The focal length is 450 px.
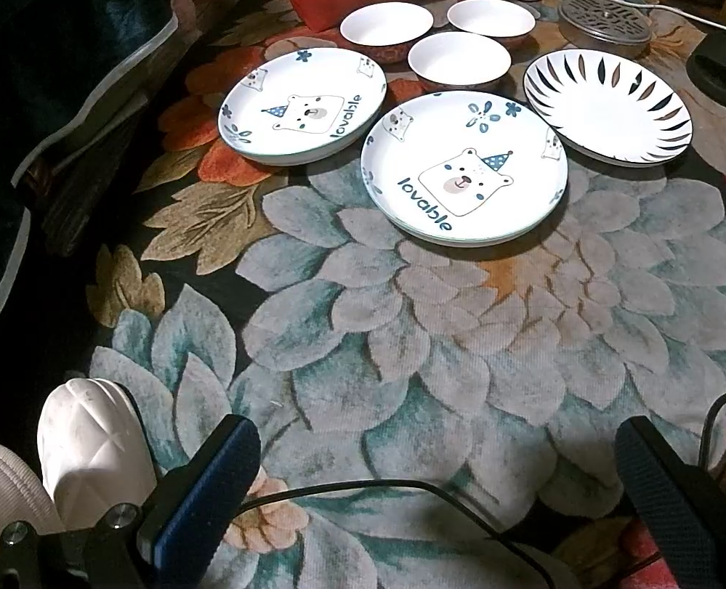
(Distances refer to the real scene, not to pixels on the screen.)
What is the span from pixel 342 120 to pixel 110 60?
0.27 m

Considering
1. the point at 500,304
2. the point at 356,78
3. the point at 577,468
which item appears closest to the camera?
the point at 577,468

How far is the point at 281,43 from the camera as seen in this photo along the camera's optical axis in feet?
1.87

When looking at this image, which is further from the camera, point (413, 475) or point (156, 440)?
point (156, 440)

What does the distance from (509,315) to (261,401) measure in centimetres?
20.6

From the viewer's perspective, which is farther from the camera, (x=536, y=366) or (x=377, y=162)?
(x=377, y=162)

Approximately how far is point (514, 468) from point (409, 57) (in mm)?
413

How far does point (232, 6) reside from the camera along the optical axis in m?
0.67

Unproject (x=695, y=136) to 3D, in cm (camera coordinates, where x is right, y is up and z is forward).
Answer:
(38.4, 19.3, 39.8)

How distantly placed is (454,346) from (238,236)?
227 mm

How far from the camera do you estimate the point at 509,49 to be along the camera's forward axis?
467 millimetres

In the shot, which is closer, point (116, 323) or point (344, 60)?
point (116, 323)

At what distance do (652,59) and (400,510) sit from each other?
64.3 centimetres

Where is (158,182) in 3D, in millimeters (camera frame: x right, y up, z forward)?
(-242, 127, 471)

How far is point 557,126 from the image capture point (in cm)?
41.2

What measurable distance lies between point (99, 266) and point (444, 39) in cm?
45.9

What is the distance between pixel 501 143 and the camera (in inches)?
16.13

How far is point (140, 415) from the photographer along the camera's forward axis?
0.35 metres

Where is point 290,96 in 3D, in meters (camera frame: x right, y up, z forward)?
(-0.093, 0.231, 0.488)

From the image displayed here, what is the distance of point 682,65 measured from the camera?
462mm

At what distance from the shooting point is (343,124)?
1.485 ft

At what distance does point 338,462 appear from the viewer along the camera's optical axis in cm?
30.8

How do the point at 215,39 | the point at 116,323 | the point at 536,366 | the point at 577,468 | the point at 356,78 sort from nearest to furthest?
the point at 577,468 → the point at 536,366 → the point at 116,323 → the point at 356,78 → the point at 215,39
